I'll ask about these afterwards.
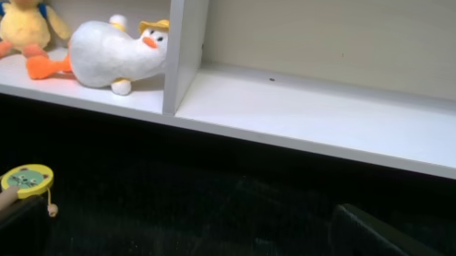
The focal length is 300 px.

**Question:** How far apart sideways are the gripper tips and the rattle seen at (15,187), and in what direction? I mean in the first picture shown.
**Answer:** left: 0.180 m

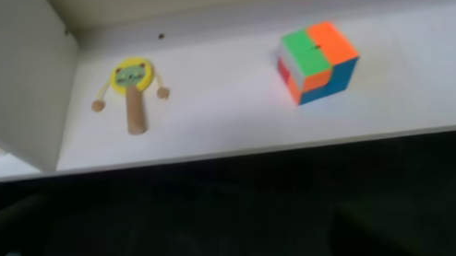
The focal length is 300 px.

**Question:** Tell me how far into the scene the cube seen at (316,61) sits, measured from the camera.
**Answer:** 0.267 m

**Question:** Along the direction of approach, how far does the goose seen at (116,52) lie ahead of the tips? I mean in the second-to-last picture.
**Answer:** 0.249 m

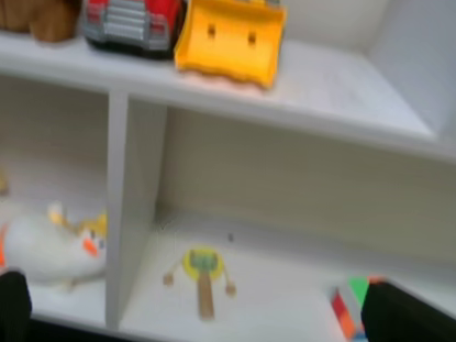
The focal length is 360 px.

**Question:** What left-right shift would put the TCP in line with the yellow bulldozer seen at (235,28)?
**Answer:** right: 0.023 m

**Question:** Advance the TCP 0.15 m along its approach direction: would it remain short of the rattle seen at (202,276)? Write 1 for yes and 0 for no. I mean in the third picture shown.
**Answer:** 1

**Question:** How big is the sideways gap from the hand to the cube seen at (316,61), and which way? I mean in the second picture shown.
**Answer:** right: 0.106 m

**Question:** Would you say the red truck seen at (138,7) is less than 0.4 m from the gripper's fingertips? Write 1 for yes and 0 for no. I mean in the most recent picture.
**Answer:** 1

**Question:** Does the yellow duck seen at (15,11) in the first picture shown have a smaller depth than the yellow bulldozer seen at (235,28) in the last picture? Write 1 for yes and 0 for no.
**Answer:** 0

